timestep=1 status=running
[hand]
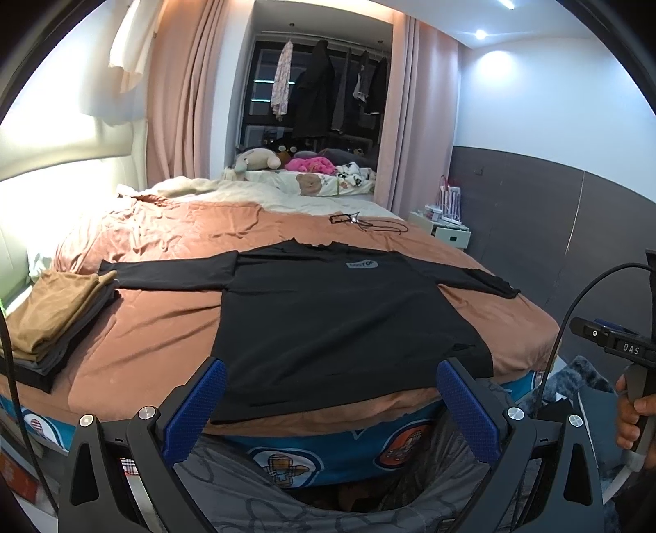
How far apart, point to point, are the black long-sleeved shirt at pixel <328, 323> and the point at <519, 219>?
5.4 ft
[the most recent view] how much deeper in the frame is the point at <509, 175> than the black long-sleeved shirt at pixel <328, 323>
2.8 ft
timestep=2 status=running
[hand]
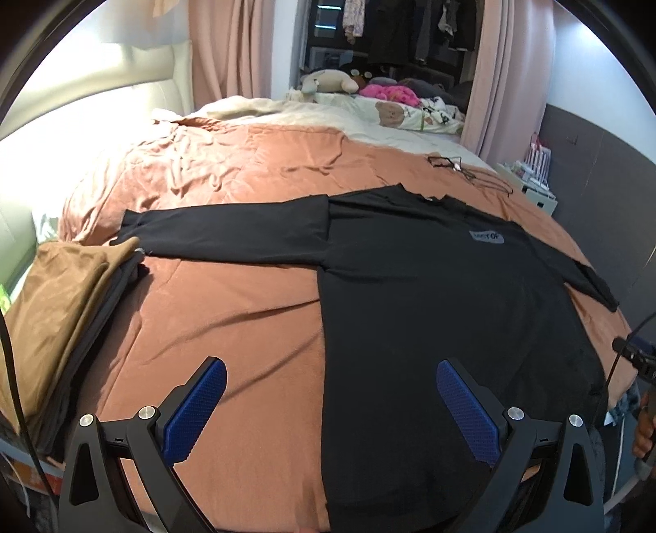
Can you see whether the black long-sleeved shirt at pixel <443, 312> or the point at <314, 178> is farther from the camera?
The point at <314, 178>
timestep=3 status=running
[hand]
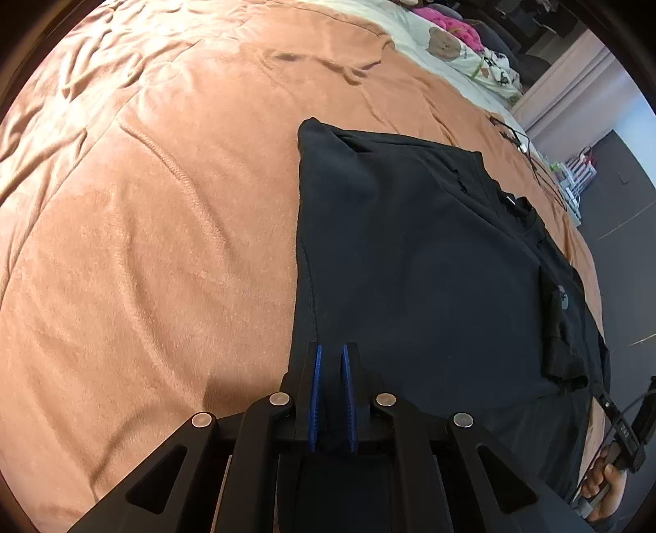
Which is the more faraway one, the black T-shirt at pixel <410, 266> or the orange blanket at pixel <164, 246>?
The black T-shirt
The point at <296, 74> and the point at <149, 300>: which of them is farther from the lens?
The point at <296, 74>
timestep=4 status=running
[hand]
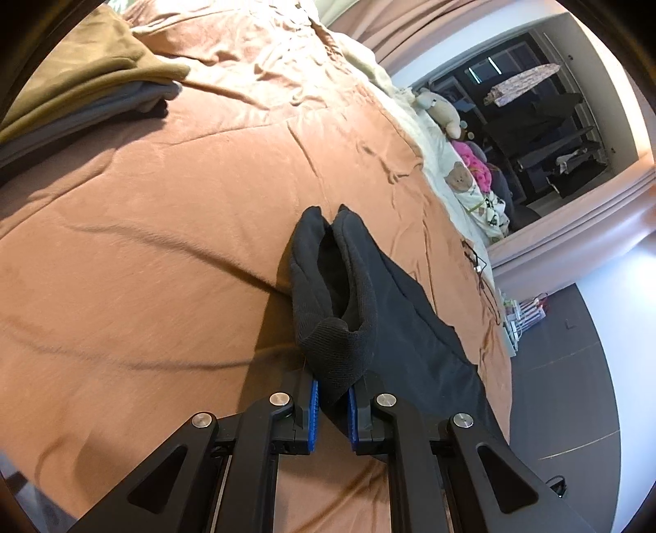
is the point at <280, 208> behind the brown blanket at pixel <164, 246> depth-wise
Yes
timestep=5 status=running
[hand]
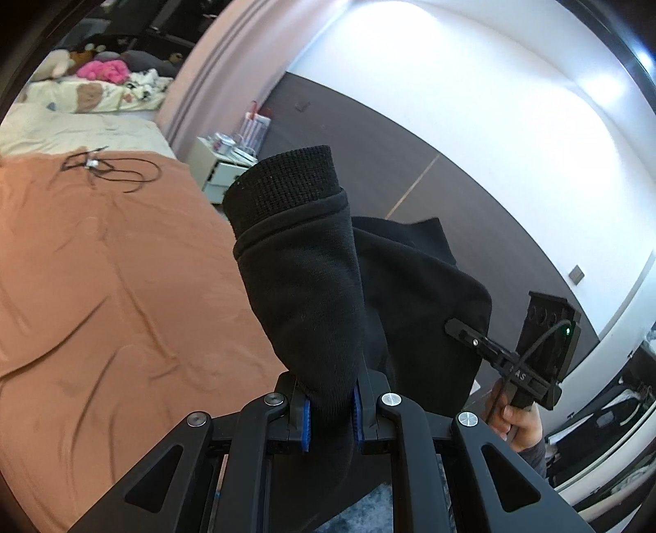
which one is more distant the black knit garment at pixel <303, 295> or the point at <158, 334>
The point at <158, 334>
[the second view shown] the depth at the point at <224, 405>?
0.7 ft
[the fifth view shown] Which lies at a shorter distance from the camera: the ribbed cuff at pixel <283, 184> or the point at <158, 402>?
The ribbed cuff at pixel <283, 184>
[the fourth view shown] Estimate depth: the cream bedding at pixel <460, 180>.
4.4 ft
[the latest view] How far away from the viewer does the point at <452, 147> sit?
3.3 ft
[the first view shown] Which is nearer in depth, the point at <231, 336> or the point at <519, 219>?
The point at <231, 336>
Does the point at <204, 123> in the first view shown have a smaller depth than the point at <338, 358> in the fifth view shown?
No
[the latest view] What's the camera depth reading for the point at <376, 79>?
3.7 ft
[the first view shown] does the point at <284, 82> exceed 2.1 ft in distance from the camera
Yes
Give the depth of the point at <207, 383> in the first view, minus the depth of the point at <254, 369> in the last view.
-1.1 ft
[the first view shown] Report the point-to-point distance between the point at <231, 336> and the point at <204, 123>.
5.4 ft
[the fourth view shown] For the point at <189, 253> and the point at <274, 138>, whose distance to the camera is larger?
The point at <274, 138>
